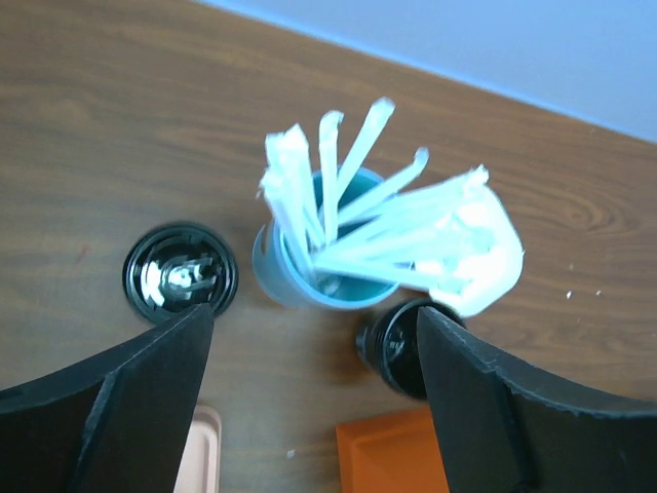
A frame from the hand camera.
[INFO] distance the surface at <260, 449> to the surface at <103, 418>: 36.6cm
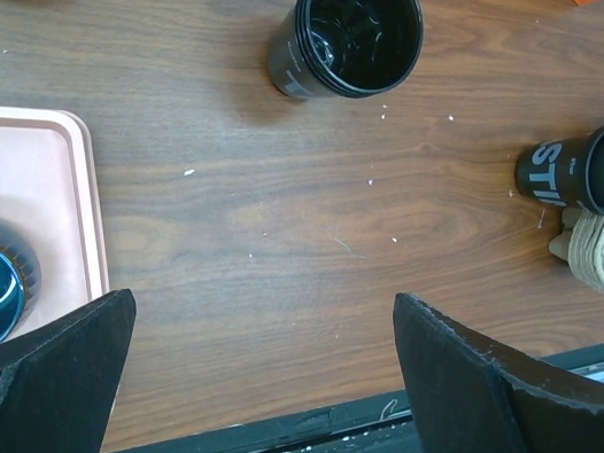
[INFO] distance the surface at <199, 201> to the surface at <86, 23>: 15.6cm
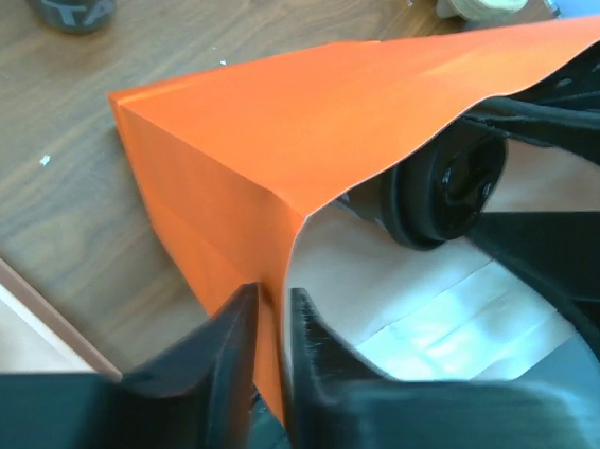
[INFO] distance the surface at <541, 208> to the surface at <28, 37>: 38.1cm
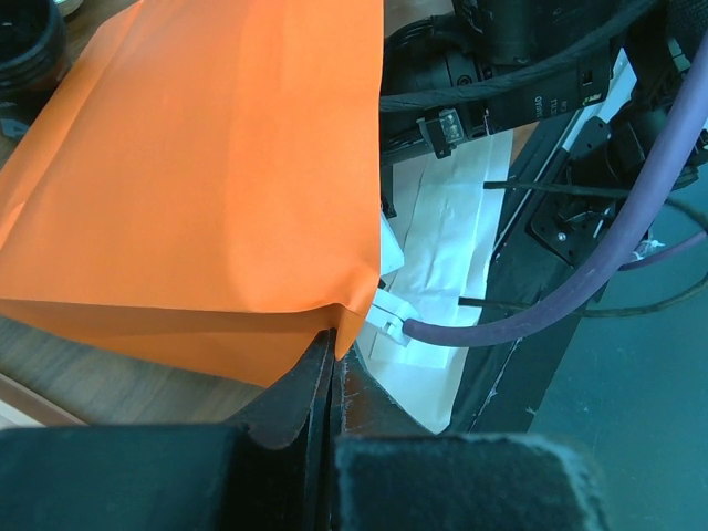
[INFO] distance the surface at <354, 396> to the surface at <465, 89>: 14.0cm
